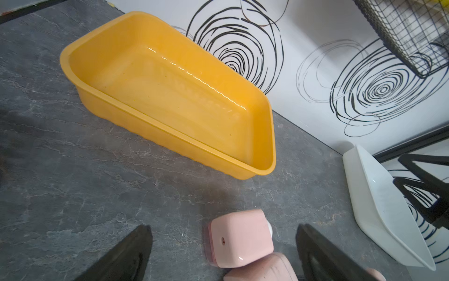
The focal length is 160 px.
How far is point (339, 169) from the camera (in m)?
0.605
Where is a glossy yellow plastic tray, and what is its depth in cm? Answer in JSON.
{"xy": [148, 81], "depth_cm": 32.6}
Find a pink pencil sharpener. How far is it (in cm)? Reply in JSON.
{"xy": [237, 234], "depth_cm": 18.5}
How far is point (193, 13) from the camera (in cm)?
42.5
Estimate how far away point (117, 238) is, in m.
0.189
